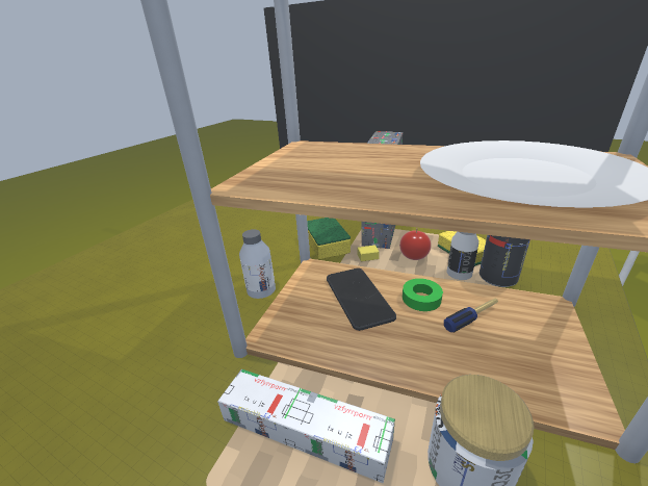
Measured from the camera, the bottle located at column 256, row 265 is 0.572 m away.
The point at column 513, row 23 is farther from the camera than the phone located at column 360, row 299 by 0.312 m.
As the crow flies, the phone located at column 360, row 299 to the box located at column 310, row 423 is 0.236 m.
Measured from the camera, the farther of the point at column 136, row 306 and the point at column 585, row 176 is the point at column 136, row 306.
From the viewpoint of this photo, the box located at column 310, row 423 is 0.358 m away.
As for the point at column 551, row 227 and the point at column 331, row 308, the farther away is the point at column 331, row 308.
